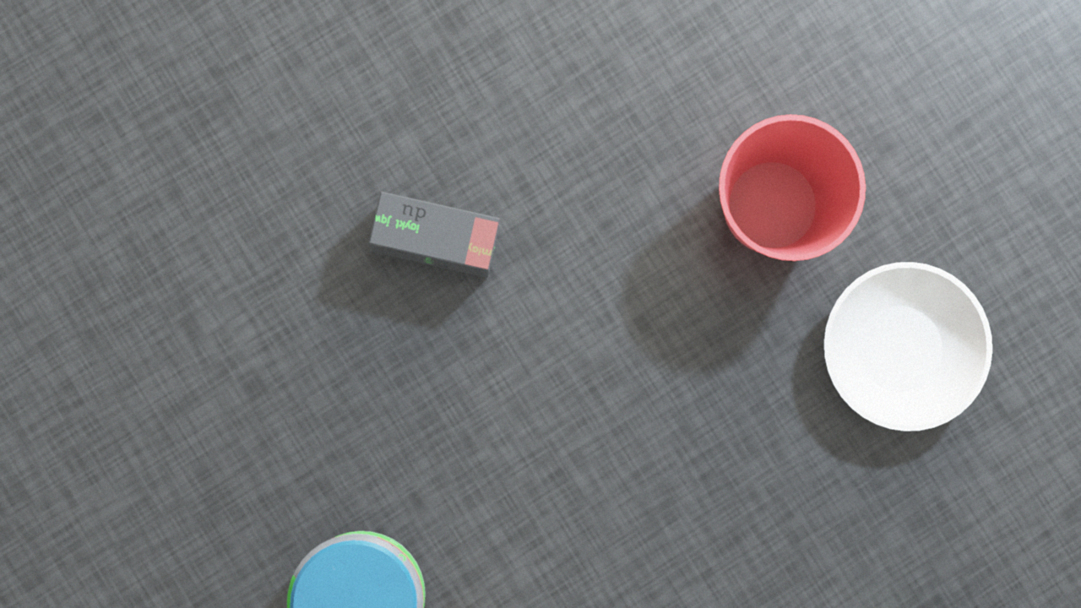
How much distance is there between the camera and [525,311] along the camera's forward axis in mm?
1392

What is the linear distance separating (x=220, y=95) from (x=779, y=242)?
1.167 feet

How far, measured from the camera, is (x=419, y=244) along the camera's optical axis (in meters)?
1.34

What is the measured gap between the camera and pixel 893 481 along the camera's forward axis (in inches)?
54.80

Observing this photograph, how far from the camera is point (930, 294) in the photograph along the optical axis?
4.557 ft

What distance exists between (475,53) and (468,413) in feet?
0.73

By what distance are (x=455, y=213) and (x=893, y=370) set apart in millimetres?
287

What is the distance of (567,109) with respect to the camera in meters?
1.40

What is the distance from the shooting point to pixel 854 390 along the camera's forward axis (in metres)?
1.38

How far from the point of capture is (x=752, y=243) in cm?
131.1

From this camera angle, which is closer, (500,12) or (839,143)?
(839,143)

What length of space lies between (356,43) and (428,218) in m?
0.13

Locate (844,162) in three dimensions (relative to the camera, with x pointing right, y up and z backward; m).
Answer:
(0.178, 0.083, -1.333)

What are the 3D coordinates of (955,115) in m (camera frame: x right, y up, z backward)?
(0.258, 0.117, -1.411)

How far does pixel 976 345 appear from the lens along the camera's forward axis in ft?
4.52
